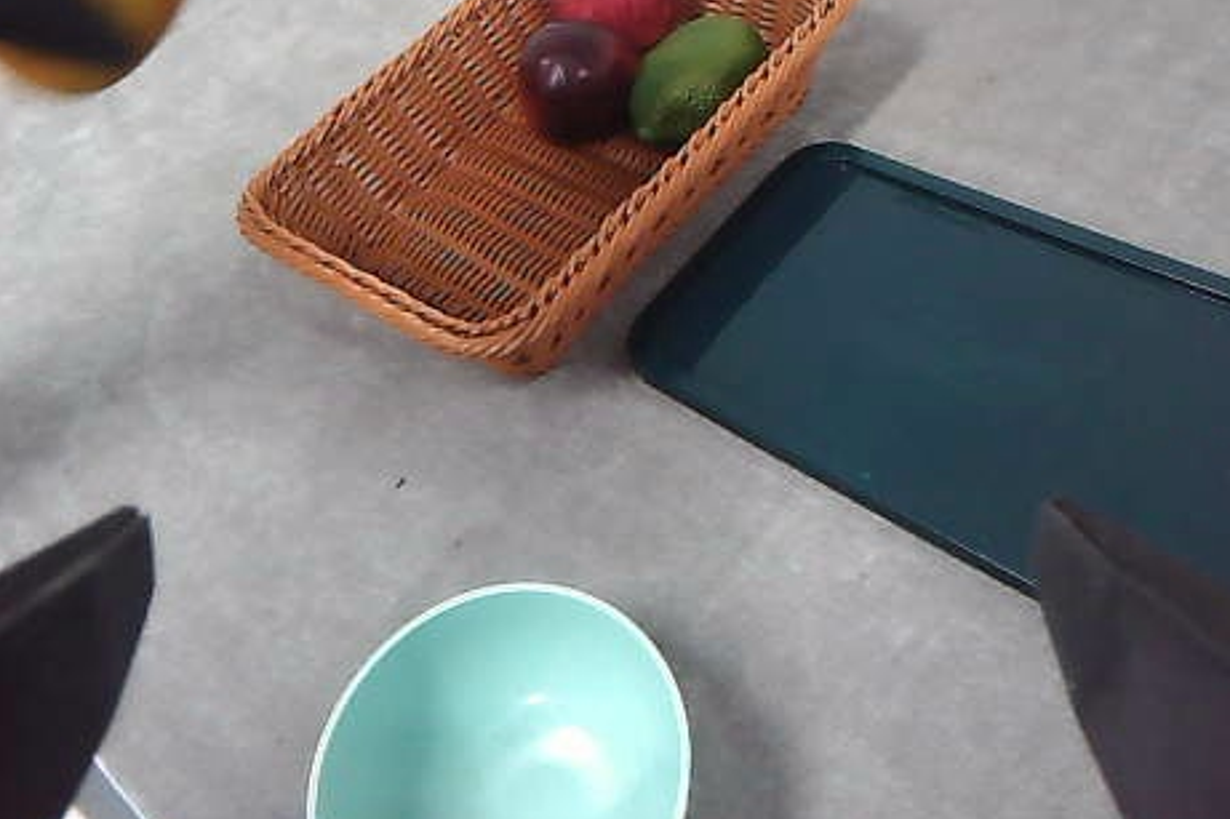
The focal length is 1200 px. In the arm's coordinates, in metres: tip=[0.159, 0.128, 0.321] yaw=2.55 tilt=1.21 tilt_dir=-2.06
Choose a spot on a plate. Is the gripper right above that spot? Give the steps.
Plate: at (999, 350)
Where the gripper would land: below the picture
Error right in the picture: about 0.094 m
Error up in the picture: about 0.262 m
Picture right, in the arm's axes = (cos(yaw), sin(yaw)) = (cos(2.55), sin(2.55)) = (-0.830, 0.558)
Picture up, in the arm's axes = (-sin(yaw), cos(yaw)) = (-0.558, -0.830)
Move = error right * picture right + error up * picture up = 0.094 * (-0.830, 0.558) + 0.262 * (-0.558, -0.830) = (-0.224, -0.165) m
Goal = tip + move = (0.159, 0.128) + (-0.224, -0.165) = (-0.065, -0.037) m
Distance to move = sqrt((-0.224)^2 + (-0.165)^2) = 0.278 m
Lined up (within 0.02 m)? 0.278 >= 0.02, so no
